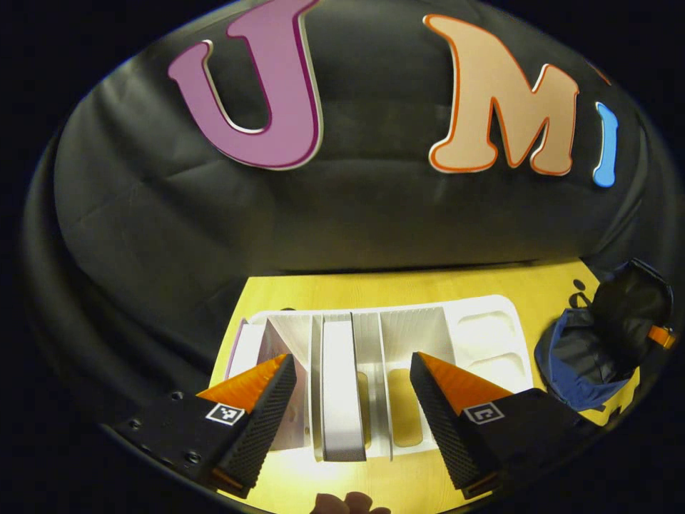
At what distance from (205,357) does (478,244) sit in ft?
2.722

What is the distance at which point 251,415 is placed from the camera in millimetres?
69

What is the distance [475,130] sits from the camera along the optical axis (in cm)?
22.0

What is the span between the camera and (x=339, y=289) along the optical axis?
20.59 inches

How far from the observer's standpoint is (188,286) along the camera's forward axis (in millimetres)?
472

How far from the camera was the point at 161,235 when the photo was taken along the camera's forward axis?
38.1cm

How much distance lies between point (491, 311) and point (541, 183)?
0.301 m

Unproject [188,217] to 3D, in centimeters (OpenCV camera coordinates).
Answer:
(-32.6, -9.6, 39.9)

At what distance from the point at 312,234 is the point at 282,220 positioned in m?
0.067

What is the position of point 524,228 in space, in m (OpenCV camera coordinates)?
(0.394, -0.075, 0.380)

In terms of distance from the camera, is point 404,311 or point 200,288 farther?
point 200,288

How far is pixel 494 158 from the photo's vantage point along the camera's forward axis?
0.824ft

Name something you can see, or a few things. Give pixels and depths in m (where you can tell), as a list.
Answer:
- white bookshelf (483, 335): 0.220 m
- bag (576, 364)
- white book (340, 385): 0.152 m

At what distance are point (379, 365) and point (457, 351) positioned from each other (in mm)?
176

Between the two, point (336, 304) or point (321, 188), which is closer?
point (321, 188)

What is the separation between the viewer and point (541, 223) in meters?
0.362

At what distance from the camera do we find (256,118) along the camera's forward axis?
0.791 ft

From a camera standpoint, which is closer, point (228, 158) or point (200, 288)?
point (228, 158)
